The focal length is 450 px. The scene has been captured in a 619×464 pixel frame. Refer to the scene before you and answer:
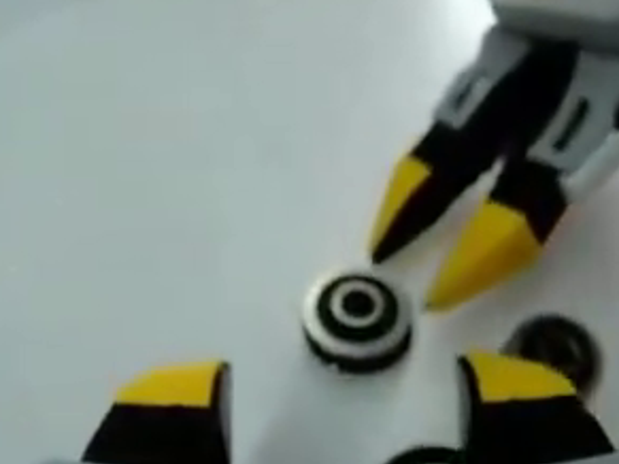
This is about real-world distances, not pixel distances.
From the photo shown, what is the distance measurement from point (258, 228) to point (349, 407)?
0.098 meters

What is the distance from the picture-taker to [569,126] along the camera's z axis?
0.489 ft

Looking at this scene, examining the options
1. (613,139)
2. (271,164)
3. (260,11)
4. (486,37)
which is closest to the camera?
(613,139)

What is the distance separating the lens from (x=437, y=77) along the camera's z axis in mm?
312

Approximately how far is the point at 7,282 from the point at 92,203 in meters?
0.067

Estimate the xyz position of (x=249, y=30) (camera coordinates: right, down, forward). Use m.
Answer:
(-0.055, -0.175, 0.369)

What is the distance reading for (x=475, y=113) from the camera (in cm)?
18.5

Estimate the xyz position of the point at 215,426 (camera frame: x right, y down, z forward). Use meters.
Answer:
(-0.020, 0.042, 0.090)

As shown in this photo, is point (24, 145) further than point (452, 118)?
Yes

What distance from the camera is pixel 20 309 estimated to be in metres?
0.187

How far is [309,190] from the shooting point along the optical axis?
23.9 cm

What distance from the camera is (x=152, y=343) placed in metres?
0.180

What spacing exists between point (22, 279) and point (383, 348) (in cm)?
17.6

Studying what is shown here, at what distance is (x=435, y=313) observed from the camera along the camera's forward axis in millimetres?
188

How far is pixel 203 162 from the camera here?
0.254m

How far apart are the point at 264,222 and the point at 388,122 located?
109 mm

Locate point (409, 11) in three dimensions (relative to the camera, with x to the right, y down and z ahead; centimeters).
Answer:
(9.8, -21.4, 39.8)

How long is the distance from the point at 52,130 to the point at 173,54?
4.90 inches

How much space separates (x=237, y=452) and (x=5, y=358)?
11.4 centimetres

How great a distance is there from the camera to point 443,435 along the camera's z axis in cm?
15.4

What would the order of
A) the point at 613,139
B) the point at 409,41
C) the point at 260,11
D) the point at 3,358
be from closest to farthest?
the point at 613,139 < the point at 3,358 < the point at 409,41 < the point at 260,11

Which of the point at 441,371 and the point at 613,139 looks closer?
the point at 613,139

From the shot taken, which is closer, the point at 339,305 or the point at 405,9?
the point at 339,305
